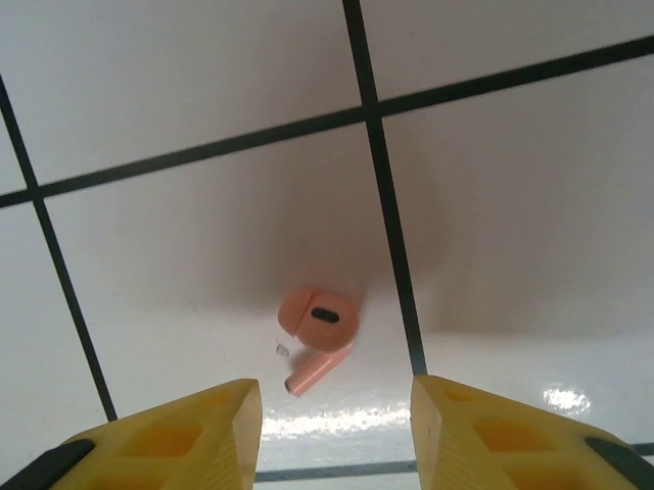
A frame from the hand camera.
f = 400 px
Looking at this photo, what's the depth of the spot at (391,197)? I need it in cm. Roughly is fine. 10 centimeters
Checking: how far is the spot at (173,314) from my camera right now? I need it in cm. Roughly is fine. 12 centimeters
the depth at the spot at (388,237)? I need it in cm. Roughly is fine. 10 centimeters
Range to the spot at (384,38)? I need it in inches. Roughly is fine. 4 inches
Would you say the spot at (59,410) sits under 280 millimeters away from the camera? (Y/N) Y
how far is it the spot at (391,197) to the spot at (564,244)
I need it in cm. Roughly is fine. 4 centimeters
